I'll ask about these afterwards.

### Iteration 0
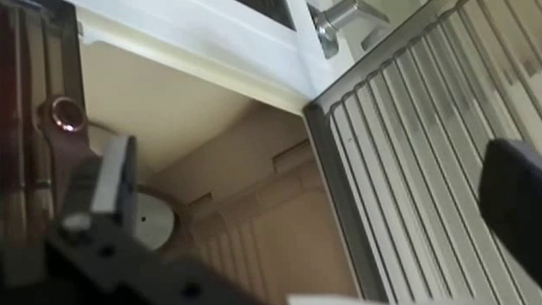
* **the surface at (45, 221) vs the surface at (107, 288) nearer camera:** the surface at (107, 288)
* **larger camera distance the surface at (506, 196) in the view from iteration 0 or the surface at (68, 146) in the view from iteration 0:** the surface at (68, 146) in the view from iteration 0

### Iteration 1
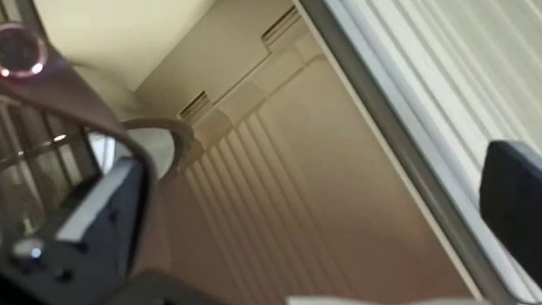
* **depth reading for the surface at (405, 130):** 333 mm
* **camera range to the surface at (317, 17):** 337 mm
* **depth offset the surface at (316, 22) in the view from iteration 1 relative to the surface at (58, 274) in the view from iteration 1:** 233 mm
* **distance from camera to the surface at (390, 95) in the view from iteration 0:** 380 mm
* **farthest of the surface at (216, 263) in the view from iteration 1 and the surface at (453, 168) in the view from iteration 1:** the surface at (216, 263) in the view from iteration 1
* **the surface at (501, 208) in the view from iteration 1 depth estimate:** 163 mm
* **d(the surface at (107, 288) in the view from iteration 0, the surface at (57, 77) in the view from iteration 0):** 188 mm
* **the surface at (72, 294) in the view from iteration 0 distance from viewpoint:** 110 mm
